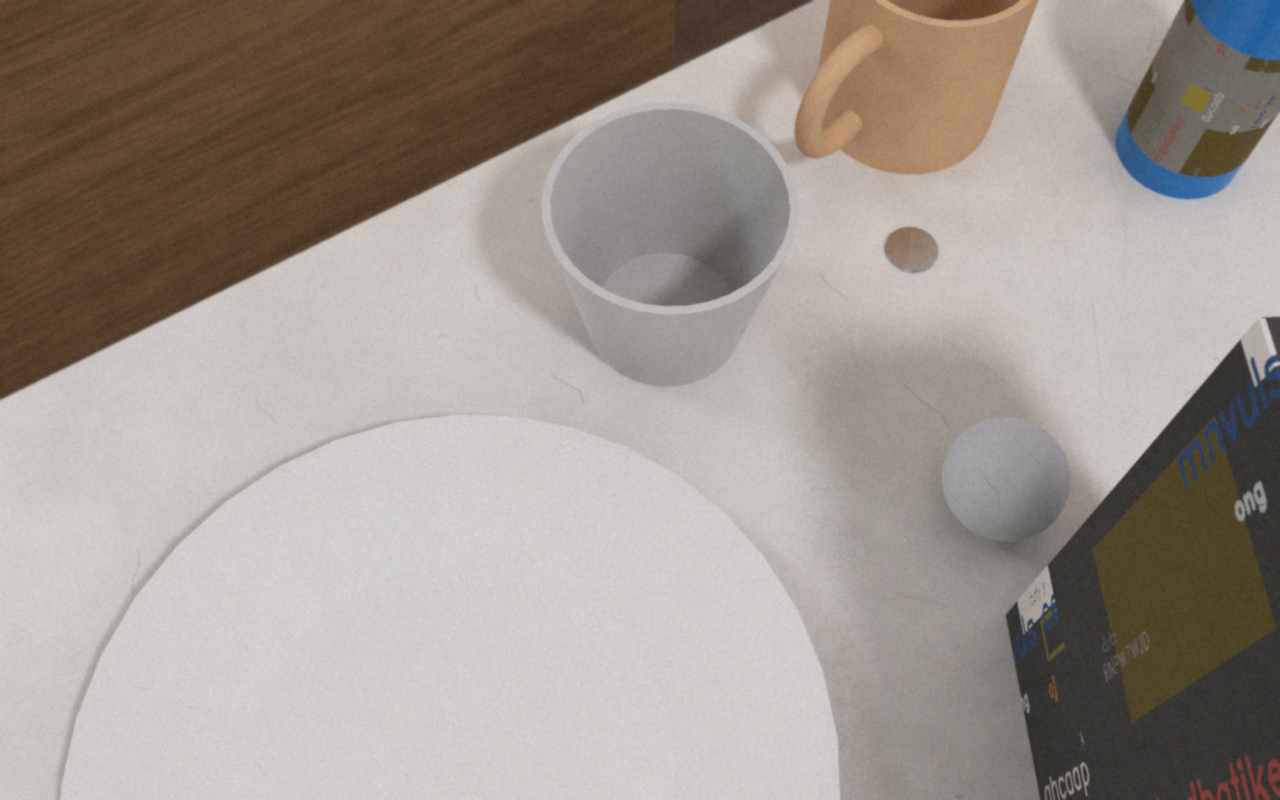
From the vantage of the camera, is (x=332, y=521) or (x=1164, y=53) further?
(x=1164, y=53)

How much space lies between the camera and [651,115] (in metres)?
0.450

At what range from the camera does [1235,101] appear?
1.543 feet

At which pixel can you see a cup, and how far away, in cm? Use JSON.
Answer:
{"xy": [669, 235], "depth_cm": 49.8}

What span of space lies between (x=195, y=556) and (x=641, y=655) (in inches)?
6.12

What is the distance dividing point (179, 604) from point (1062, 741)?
0.288 m

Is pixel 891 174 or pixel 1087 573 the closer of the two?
pixel 1087 573

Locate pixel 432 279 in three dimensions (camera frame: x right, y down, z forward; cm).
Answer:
(-8.2, -4.7, 50.5)

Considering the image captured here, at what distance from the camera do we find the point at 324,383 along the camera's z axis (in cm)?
48.4

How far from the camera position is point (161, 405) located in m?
0.480

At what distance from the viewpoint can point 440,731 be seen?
422 millimetres

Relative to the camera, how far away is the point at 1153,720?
325 millimetres

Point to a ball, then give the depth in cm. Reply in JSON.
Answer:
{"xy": [1006, 479], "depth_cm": 42.3}

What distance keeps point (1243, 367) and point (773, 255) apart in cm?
19.3

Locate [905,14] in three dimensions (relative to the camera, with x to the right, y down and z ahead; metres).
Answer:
(0.094, -0.136, 0.455)

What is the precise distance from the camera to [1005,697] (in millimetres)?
431

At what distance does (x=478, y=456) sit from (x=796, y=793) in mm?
158

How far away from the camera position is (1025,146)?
1.757 ft

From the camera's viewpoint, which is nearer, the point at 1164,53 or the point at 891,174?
the point at 1164,53
